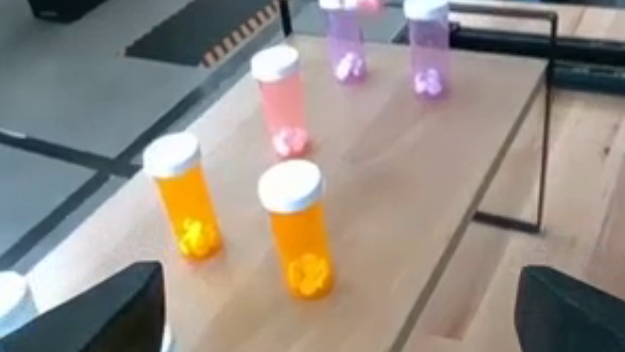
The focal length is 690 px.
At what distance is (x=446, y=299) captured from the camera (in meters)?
0.499

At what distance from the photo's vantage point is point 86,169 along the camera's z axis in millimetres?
2264

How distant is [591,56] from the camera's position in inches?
27.80

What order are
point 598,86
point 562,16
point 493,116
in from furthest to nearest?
point 562,16, point 598,86, point 493,116

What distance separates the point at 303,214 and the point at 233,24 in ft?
9.340

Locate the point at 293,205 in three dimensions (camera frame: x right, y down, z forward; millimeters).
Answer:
(-8, 12, 280)

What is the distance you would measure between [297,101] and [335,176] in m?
0.049

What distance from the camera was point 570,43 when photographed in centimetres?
72.3

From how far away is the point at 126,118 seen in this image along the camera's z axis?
2.504 metres

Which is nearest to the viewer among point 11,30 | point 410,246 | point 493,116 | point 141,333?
point 141,333

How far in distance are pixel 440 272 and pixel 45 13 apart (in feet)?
11.505

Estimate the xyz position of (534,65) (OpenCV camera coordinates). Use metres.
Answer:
(0.142, -0.071, 0.448)

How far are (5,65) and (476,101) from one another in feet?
9.903

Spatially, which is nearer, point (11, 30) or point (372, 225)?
point (372, 225)

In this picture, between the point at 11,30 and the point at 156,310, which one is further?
the point at 11,30

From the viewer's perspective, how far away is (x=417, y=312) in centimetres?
30.8

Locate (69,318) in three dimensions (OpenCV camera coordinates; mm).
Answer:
(-29, 17, 81)

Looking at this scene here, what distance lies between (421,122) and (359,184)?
0.066 meters

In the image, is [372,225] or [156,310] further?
[372,225]

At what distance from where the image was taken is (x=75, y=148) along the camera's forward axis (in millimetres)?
2383

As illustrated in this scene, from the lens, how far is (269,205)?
28.3 centimetres

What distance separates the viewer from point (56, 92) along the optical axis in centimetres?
274.8

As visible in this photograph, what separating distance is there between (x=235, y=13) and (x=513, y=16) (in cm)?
244.1
